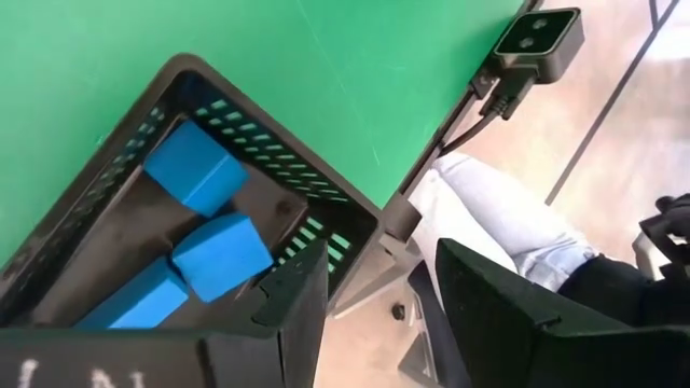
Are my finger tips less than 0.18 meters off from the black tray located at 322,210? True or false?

true

